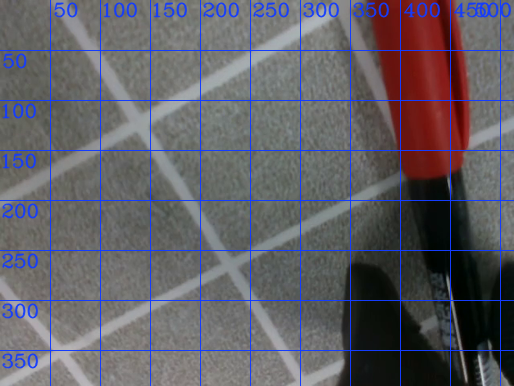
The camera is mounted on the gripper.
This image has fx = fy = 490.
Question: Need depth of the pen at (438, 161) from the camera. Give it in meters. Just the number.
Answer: 0.097

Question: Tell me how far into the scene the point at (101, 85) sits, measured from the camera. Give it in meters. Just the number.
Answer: 0.098

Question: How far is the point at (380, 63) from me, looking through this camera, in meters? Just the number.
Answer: 0.096

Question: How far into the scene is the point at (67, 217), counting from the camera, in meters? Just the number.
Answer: 0.107

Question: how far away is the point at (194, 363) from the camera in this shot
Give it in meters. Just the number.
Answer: 0.120

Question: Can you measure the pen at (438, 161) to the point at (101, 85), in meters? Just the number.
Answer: 0.068

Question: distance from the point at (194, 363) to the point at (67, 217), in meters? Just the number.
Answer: 0.047

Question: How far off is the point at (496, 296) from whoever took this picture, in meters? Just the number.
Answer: 0.113

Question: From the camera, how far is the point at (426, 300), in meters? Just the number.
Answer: 0.117

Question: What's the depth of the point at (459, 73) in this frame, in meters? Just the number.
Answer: 0.096

